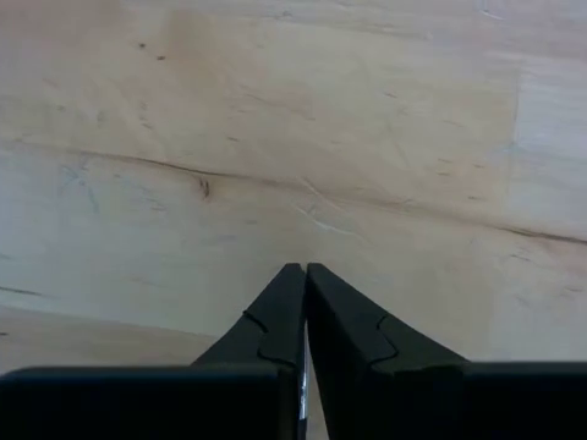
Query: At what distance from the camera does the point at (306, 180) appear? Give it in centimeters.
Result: 9.8 cm
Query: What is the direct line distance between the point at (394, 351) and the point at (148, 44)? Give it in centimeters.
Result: 8.9 cm
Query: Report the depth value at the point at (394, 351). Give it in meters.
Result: 0.063 m
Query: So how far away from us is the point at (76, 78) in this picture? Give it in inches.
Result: 3.7 in
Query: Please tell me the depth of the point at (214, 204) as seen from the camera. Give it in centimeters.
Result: 9.3 cm
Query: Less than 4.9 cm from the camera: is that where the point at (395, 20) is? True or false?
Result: false
